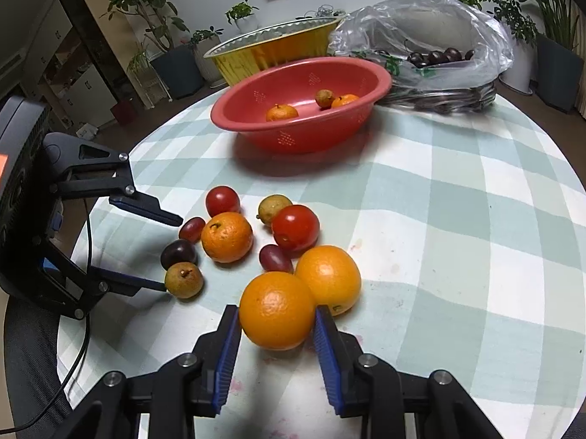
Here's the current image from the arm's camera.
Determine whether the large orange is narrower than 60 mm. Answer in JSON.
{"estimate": true}
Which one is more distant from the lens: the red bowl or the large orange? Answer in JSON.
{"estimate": "red bowl"}
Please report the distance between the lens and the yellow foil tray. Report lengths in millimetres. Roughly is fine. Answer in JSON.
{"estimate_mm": 278}
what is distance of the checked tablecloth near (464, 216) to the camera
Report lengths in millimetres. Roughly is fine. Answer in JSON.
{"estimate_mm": 156}
